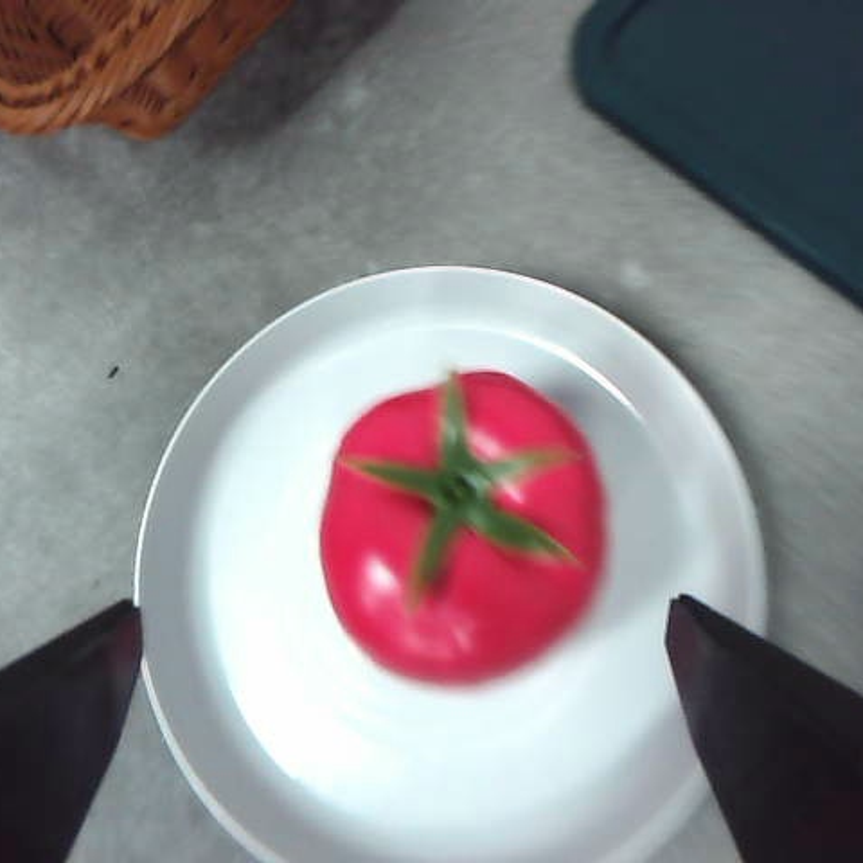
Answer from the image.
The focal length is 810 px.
What lateral offset separates the plate near (249, 542) from the gripper's fingertips? [m]

0.052 meters left.

Are my finger tips less than 0.05 meters off from the tomato near (462, 525)? Yes or no?

No.

What distance separates the plate near (249, 542) from the camera? [m]

0.268 meters.

